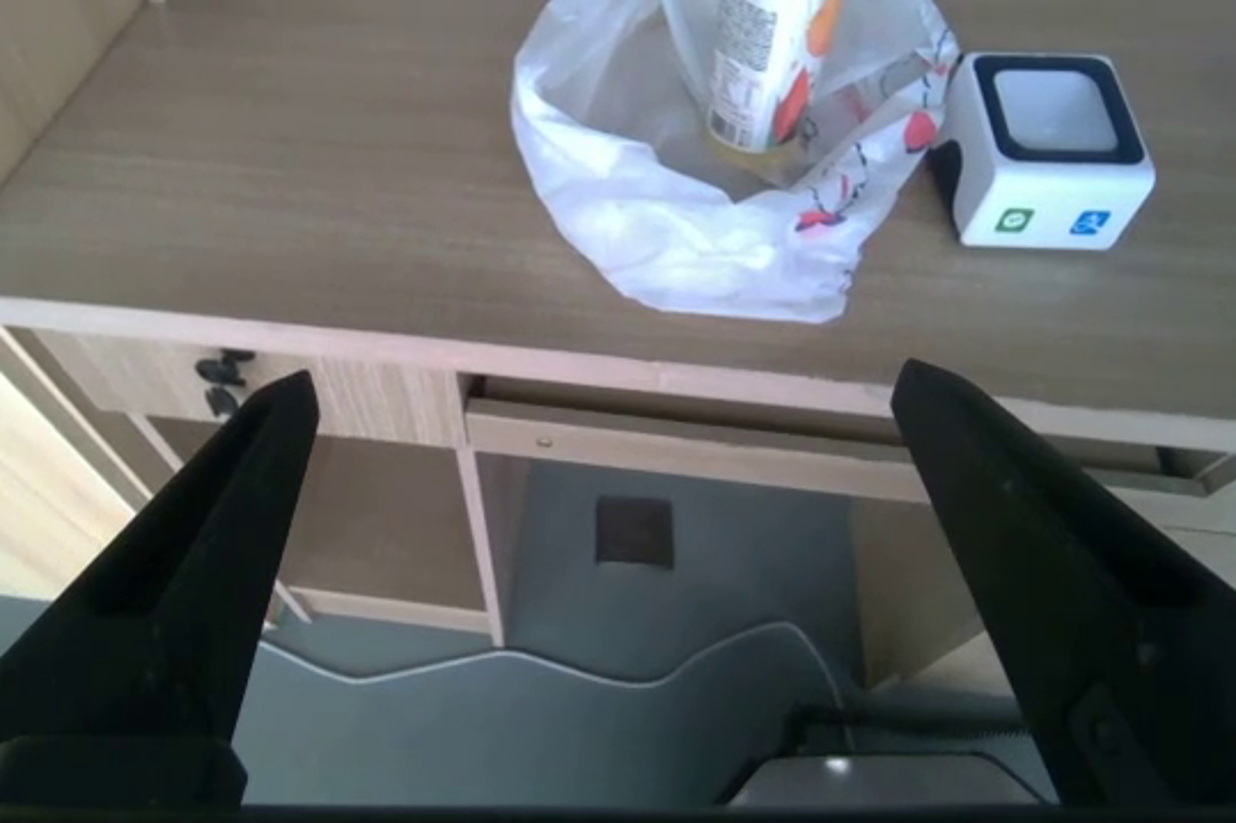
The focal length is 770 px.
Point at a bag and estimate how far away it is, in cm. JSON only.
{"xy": [718, 246], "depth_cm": 39.2}
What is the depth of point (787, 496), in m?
1.172
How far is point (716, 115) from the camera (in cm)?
50.4
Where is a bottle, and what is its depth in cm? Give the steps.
Location: (748, 97)
Edge pixels: (712, 69), (810, 91)
Size in the image = √((810 − 712)² + (91 − 69)²) = 100 px
Real size ≈ 6.2 cm
Depth = focal length × real size ÷ size in the image = 770 × 6.2 ÷ 100 = 47.7 cm
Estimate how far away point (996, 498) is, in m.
0.101
